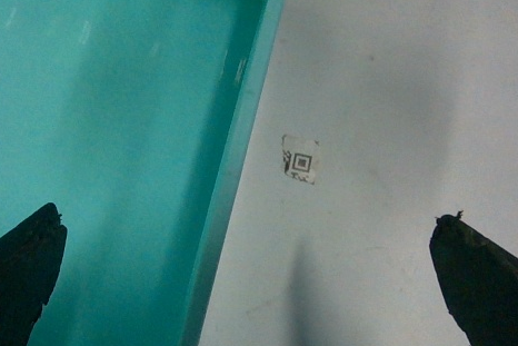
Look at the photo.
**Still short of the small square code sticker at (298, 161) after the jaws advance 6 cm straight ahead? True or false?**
True

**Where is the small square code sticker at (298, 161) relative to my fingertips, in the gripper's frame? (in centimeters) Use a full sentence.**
The fingertips will meet the small square code sticker at (298, 161) after a gripper-frame move of 3.0 cm right, 4.4 cm down and 8.4 cm forward.

